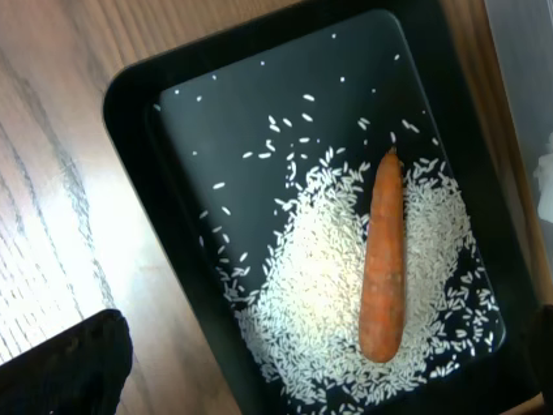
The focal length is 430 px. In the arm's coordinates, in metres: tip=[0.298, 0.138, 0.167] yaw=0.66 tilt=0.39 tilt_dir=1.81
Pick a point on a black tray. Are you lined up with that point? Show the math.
Black tray: pixel (184, 135)
Where the gripper would land: (277, 206)
Offset right in the picture ~ -0.055 m
Offset up in the picture ~ 0.043 m
Picture right, in the arm's axes = (cos(yaw), sin(yaw)) = (cos(0.66), sin(0.66)) = (0.790, 0.613)
Picture up, in the arm's axes = (-sin(yaw), cos(yaw)) = (-0.613, 0.790)
Move = offset right * picture right + offset up * picture up = -0.055 * (0.790, 0.613) + 0.043 * (-0.613, 0.790) = (-0.070, 0.000) m
Target = tip + move = (0.298, 0.138) + (-0.070, 0.000) = (0.228, 0.138) m
Distance to move = sqrt((-0.070)**2 + 0.000**2) = 0.070 m
Lined up (within 0.02 m)? 0.070 >= 0.02, so no
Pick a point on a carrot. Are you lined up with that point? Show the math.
Carrot: pixel (384, 273)
Where the gripper would land: (277, 206)
Offset right in the picture ~ 0.063 m
Offset up in the picture ~ -0.038 m
Picture right, in the arm's axes = (cos(yaw), sin(yaw)) = (cos(0.66), sin(0.66)) = (0.790, 0.613)
Picture up, in the arm's axes = (-sin(yaw), cos(yaw)) = (-0.613, 0.790)
Move = offset right * picture right + offset up * picture up = 0.063 * (0.790, 0.613) + (-0.038) * (-0.613, 0.790) = (0.073, 0.009) m
Target = tip + move = (0.298, 0.138) + (0.073, 0.009) = (0.371, 0.147) m
Distance to move = sqrt(0.073**2 + 0.009**2) = 0.074 m
Lined up (within 0.02 m)? 0.074 >= 0.02, so no
